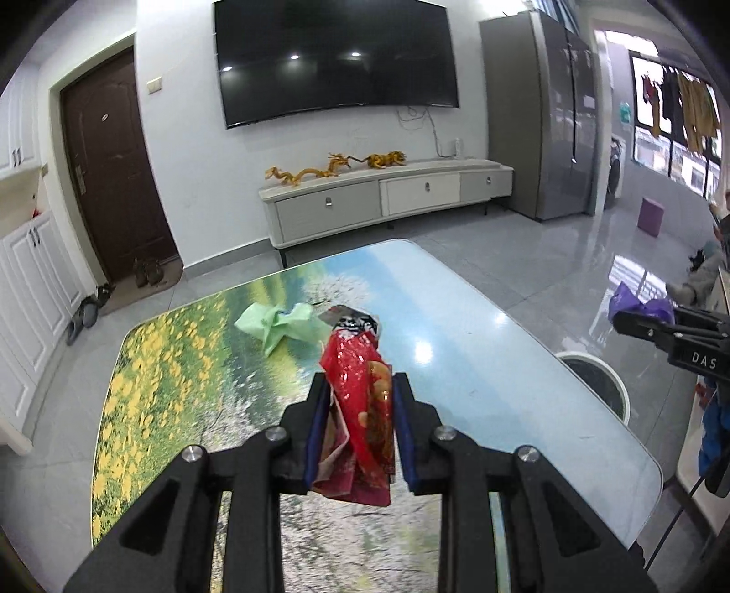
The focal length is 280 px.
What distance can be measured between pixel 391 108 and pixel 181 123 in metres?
1.28

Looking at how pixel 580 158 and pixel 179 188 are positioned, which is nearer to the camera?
pixel 179 188

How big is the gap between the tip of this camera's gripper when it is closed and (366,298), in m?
0.27

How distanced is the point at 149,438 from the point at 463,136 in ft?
7.78

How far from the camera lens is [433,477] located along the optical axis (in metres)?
0.06

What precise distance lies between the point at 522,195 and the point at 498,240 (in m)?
0.66

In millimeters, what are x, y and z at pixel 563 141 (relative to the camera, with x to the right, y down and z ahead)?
(1508, -1238, 1402)

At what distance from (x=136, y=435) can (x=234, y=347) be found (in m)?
0.18

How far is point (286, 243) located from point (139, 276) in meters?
1.24

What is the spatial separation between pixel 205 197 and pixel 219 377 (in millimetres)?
1472

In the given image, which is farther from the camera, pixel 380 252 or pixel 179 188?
pixel 179 188

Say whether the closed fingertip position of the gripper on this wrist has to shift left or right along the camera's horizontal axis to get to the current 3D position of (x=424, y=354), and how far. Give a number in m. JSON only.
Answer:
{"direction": "right", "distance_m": 0.069}

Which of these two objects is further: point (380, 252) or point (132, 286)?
point (132, 286)

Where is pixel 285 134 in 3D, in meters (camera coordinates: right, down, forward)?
(-0.433, -0.984, 1.337)

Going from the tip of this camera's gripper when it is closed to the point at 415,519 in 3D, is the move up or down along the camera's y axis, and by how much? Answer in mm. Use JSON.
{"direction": "down", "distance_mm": 126}

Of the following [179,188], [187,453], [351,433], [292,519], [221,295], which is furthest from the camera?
[179,188]

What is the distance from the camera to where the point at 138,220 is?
63.67 inches

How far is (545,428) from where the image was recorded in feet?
0.67

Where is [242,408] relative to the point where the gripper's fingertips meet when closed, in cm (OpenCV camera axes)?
(-12.6, 7.1, 13.4)

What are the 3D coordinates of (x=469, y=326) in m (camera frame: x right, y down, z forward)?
(0.134, 0.023, 0.328)

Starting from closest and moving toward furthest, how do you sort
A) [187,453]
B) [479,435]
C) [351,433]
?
1. [187,453]
2. [351,433]
3. [479,435]

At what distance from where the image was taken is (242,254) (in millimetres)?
1636

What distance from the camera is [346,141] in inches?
58.98

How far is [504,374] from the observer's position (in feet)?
0.86

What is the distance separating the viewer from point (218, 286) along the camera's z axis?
143.4 cm

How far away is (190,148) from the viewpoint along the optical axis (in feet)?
3.79

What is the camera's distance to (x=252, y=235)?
1607 mm
